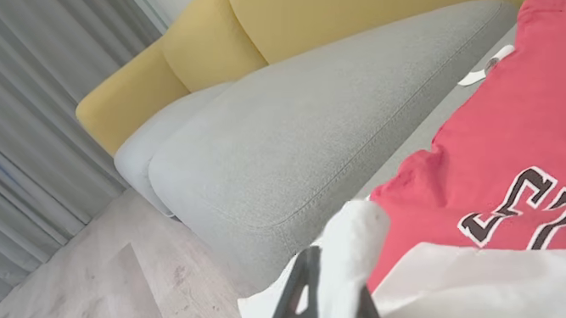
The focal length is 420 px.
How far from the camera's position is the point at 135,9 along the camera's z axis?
11.163 feet

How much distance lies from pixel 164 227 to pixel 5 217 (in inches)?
71.68

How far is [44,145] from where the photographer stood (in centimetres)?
317.3

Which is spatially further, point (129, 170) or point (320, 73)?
point (129, 170)

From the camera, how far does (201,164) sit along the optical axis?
855 mm

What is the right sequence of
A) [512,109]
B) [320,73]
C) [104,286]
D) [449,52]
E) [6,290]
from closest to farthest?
[512,109] → [449,52] → [320,73] → [104,286] → [6,290]

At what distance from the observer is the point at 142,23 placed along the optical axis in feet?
11.245

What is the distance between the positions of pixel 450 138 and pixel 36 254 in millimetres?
3514

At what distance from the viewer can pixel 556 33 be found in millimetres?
326

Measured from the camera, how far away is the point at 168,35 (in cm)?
235.6

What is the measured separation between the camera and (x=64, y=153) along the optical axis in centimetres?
322.5

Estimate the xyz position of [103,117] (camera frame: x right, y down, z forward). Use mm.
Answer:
(-1004, -225, 2505)

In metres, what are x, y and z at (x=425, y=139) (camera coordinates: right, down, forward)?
(0.124, -0.017, 0.358)

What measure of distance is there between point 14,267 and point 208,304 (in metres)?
2.656

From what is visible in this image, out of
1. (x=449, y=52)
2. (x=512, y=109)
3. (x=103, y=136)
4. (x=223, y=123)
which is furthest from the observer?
(x=103, y=136)

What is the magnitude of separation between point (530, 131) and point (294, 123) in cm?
42.0

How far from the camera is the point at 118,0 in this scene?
3355 millimetres

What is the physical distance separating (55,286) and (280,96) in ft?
7.097

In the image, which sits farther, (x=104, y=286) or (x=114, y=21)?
(x=114, y=21)

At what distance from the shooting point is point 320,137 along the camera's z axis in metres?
0.563

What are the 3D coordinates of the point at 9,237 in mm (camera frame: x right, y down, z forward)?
(-1957, 571, 3076)

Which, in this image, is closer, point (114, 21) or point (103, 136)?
point (103, 136)

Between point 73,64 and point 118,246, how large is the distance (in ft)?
5.467
